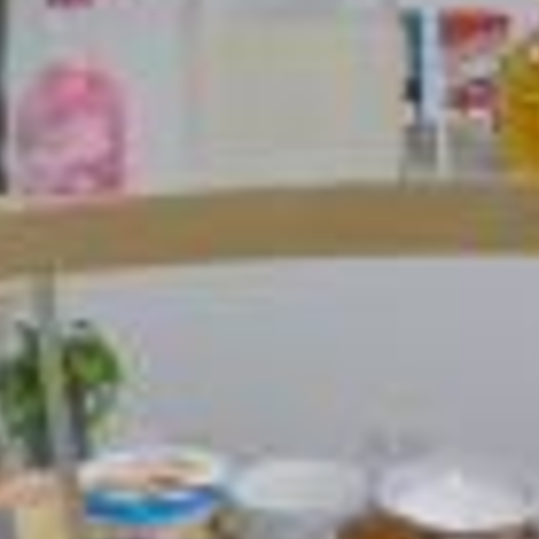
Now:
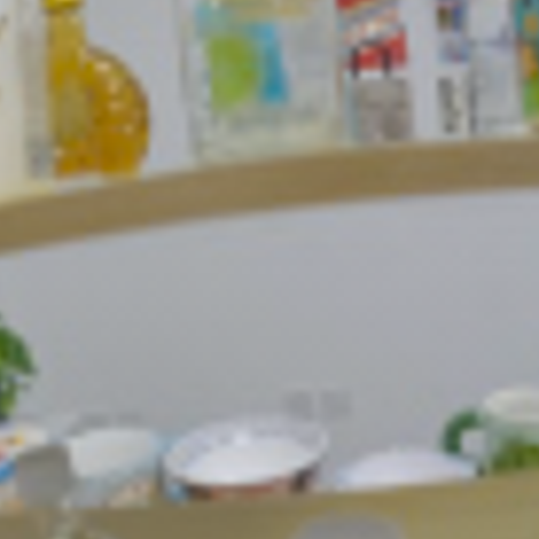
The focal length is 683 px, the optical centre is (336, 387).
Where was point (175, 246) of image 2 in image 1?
[264, 270]
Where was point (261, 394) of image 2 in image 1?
[338, 429]
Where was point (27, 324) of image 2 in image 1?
[98, 336]
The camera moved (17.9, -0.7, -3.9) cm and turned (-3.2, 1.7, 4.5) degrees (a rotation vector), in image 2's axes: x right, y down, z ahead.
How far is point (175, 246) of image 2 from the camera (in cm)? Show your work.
Same point in image 1: (264, 270)
Lens distortion: too large to triangulate
Depth by eye ~ 194.8 cm
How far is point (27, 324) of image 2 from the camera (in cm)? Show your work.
Same point in image 1: (98, 336)
Lens distortion: too large to triangulate
Depth by eye ~ 201.7 cm
